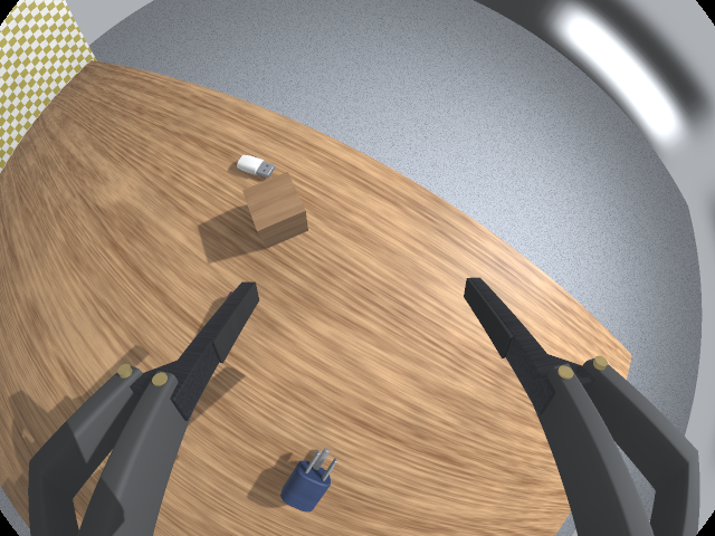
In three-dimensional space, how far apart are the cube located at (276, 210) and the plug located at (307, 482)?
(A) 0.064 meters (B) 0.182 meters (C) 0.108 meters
(B)
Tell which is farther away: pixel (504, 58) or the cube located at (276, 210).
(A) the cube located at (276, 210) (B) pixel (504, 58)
(B)
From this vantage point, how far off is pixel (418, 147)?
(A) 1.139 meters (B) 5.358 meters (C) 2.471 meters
(A)
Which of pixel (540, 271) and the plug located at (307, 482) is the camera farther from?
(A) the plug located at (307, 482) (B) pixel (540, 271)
(B)
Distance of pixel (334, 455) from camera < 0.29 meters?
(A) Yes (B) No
(A)
